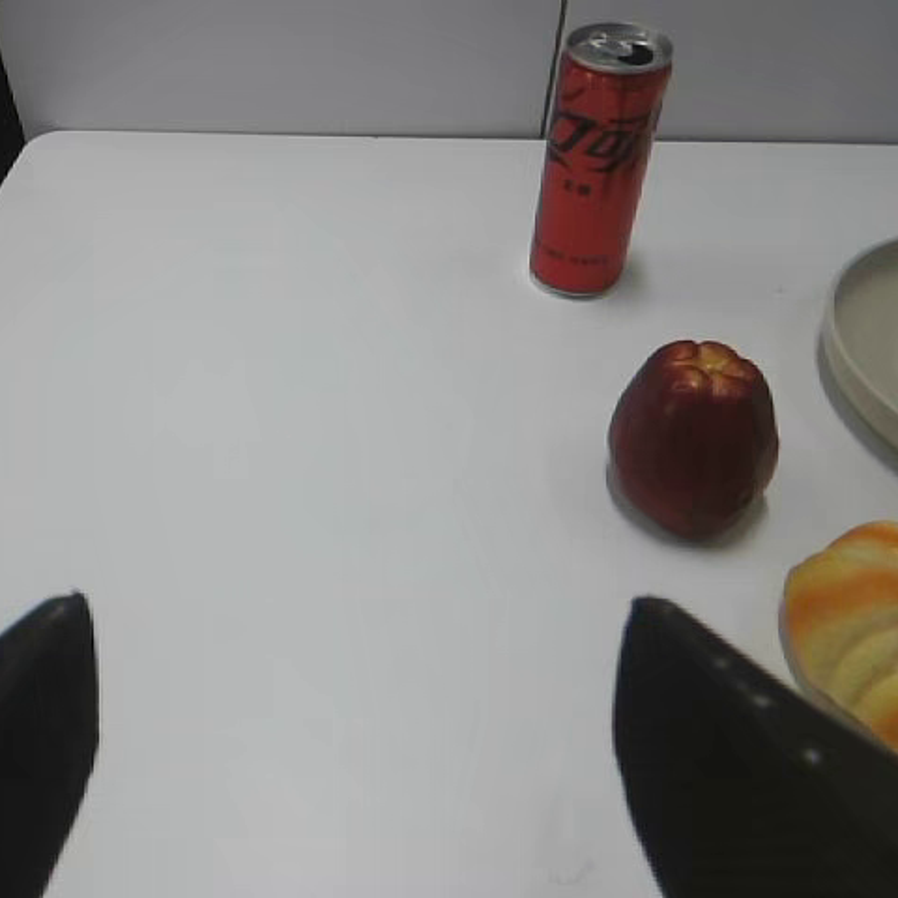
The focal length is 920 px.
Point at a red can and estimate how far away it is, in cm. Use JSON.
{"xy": [614, 73], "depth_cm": 45.7}
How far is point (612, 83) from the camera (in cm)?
46.0
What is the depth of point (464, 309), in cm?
55.5
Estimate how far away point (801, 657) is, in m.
0.38
